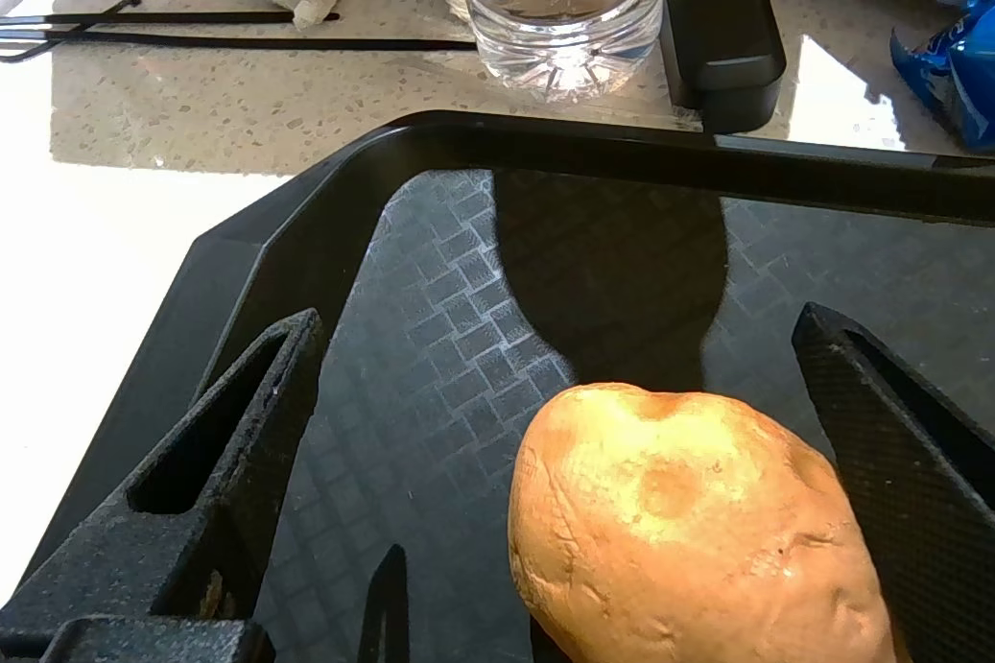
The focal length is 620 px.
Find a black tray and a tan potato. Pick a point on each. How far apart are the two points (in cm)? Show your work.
Black tray: at (594, 252), depth ≈ 19.5 cm
Tan potato: at (692, 567), depth ≈ 10.2 cm
Difference in the image plane ≈ 6.6 cm
Depth difference = 19.5 - 10.2 = 9.3 cm
Distance = sqrt(difference in the image plane^2 + depth difference^2) = sqrt(6.6^2 + 9.3^2) = 11.4 cm
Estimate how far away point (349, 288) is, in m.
0.204
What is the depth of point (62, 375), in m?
0.201
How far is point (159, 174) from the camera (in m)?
0.240
